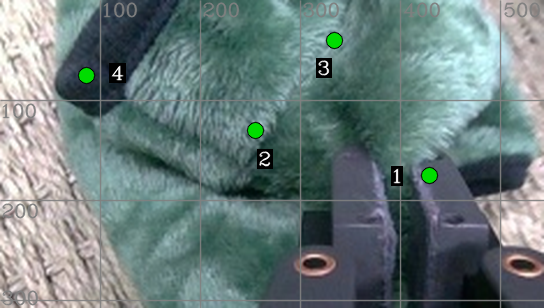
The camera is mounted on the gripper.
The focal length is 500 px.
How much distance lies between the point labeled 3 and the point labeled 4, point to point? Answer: 6 cm.
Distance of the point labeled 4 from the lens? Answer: 12 cm.
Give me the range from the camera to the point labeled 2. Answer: 13 cm.
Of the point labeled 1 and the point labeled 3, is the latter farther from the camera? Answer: Yes.
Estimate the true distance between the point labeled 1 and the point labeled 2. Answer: 5 cm.
